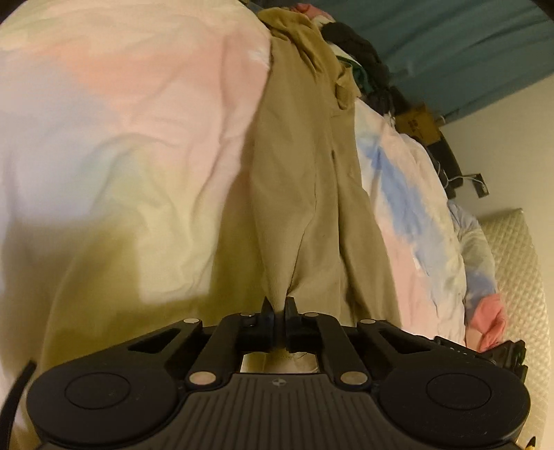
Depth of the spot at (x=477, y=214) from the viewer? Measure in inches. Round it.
55 inches
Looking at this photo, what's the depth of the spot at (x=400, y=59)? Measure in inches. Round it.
47 inches
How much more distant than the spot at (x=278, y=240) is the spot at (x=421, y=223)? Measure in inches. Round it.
17 inches
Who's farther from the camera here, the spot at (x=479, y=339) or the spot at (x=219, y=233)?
the spot at (x=479, y=339)
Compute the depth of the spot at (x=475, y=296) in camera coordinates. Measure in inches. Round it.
31 inches
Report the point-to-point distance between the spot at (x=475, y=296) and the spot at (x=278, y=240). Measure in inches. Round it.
40 inches
